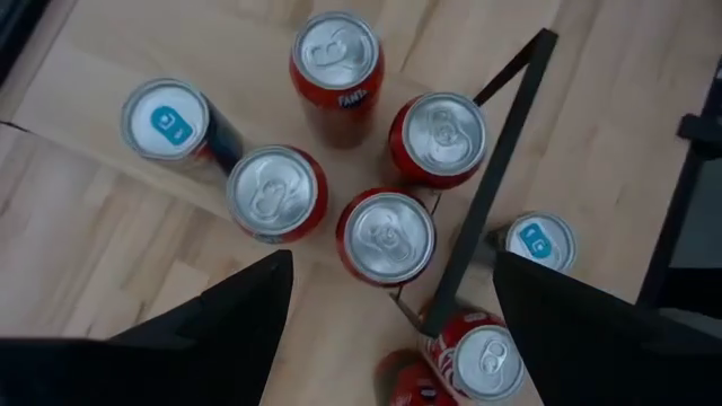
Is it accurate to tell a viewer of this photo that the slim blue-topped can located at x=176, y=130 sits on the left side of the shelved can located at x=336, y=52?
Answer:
Yes
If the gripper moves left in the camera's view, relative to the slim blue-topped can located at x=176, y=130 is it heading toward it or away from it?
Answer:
Toward it
